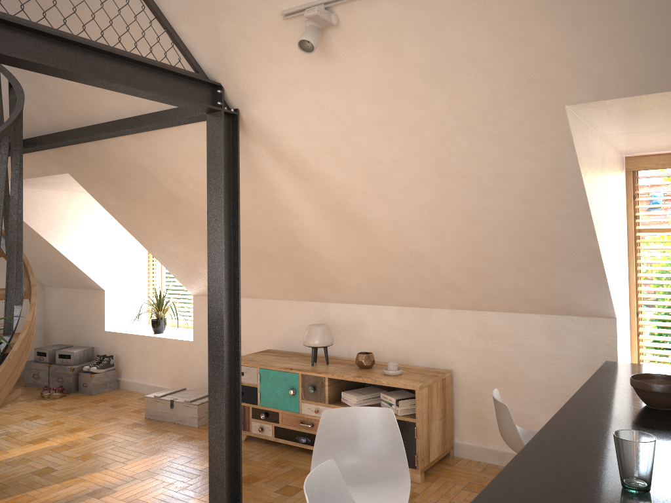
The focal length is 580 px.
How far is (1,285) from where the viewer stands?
694cm

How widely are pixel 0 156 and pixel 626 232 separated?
4.01 meters

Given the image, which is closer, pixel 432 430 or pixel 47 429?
pixel 432 430

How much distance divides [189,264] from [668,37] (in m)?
4.22

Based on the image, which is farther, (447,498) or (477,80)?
(447,498)

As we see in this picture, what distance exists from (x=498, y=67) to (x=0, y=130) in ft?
7.71

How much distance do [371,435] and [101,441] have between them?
124 inches

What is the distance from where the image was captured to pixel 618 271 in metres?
3.85

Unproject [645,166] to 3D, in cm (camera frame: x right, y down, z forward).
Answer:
(219, -43, 411)

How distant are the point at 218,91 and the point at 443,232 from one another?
161 centimetres

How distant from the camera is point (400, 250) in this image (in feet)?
13.0

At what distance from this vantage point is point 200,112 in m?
3.35

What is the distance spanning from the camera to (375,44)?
2.73 metres

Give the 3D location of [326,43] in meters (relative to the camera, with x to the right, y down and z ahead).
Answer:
(-0.04, -0.89, 2.83)

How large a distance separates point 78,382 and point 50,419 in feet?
3.22

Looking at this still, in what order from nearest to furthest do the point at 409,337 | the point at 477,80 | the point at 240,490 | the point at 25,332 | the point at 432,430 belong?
the point at 477,80, the point at 25,332, the point at 240,490, the point at 432,430, the point at 409,337

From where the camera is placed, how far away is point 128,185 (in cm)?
460

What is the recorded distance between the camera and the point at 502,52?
2529 mm

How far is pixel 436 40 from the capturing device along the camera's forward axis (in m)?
2.60

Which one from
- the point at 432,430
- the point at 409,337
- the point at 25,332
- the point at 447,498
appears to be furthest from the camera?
the point at 409,337

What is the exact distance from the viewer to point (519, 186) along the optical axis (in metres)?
3.12

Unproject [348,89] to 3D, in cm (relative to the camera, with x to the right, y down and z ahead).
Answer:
(7, -71, 301)

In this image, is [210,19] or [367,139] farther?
[367,139]
